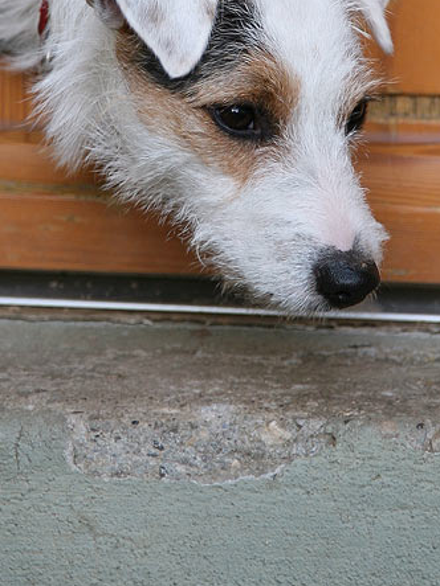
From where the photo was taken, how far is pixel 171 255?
289 cm

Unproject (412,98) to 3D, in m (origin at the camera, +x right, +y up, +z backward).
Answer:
(0.48, 0.48, -2.87)

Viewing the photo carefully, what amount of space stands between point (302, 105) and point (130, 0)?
396 mm

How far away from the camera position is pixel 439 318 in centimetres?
294

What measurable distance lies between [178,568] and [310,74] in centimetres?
100

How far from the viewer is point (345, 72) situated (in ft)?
7.66

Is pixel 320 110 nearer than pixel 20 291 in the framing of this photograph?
Yes

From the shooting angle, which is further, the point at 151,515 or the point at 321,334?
the point at 321,334

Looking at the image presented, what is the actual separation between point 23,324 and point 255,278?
2.66ft

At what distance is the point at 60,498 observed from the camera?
2.35 meters

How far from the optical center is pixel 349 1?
2460mm

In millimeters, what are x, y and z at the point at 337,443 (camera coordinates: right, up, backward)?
(229, -292, -2348)

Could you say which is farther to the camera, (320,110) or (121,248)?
(121,248)

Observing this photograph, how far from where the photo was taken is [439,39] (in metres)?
2.83

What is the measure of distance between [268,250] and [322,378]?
445mm

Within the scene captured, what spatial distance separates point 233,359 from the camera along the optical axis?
269cm

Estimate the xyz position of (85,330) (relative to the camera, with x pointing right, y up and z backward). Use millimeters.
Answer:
(-324, -87, -2870)

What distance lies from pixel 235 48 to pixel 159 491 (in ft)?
2.89

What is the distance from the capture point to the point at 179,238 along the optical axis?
9.39 ft

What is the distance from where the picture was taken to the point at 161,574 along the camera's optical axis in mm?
2367

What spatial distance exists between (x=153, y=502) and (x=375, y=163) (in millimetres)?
1020
